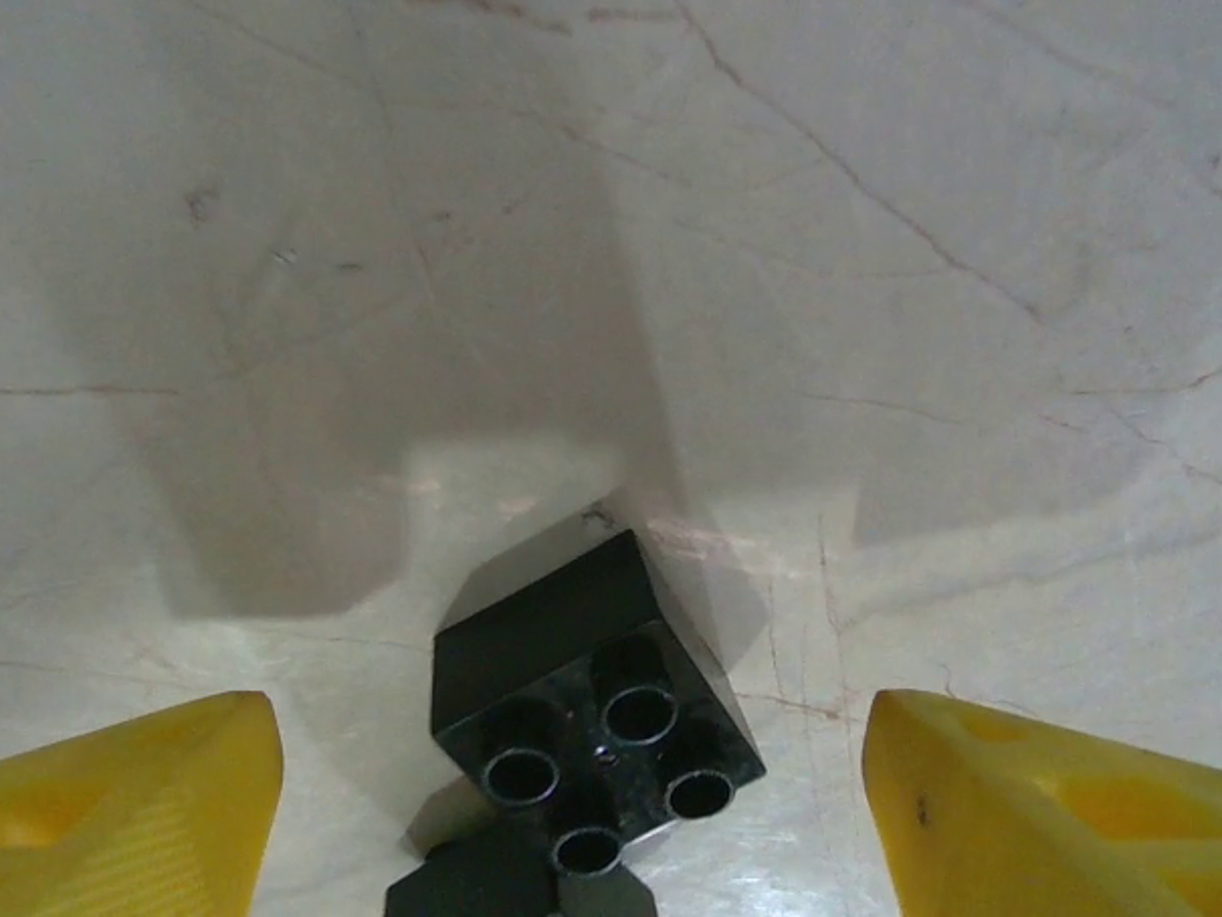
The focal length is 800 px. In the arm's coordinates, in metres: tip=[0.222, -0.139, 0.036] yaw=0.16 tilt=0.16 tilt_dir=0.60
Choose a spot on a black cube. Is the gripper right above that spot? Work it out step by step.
Black cube: pixel (596, 699)
Spot straight below the gripper: (568, 723)
Gap right in the image ≈ 0.003 m
Gap up in the image ≈ 0.004 m
Image right, in the arm's axes = (cos(yaw), sin(yaw)) = (cos(0.16), sin(0.16)) = (0.987, 0.159)
Image up, in the arm's axes = (-sin(yaw), cos(yaw)) = (-0.159, 0.987)
Move = gap right × image right + gap up × image up = 0.003 × (0.987, 0.159) + 0.004 × (-0.159, 0.987) = (0.002, 0.004) m
Goal = tip + move = (0.222, -0.139) + (0.002, 0.004) = (0.224, -0.135) m
Length of the move = √(0.002² + 0.004²) = 0.004 m
Lined up (within 0.02 m)? 0.004 < 0.02, so yes
